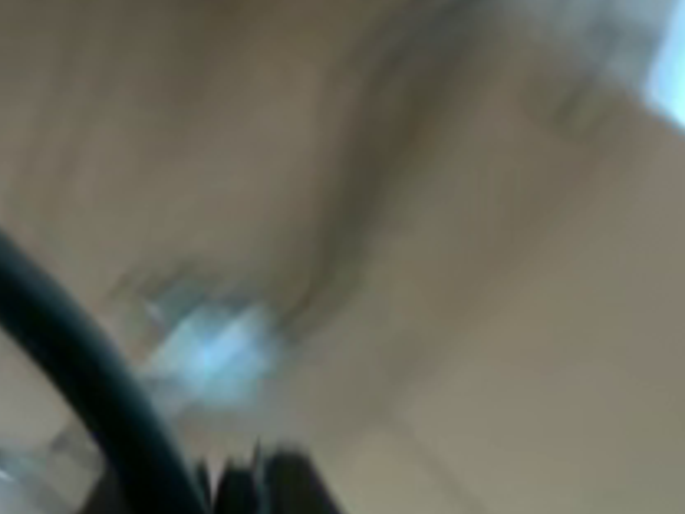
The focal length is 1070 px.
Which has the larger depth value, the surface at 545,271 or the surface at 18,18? surface at 545,271
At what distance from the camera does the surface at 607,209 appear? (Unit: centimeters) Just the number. 109.0
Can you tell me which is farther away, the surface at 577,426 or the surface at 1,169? surface at 577,426
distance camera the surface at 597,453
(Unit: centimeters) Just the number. 104.4
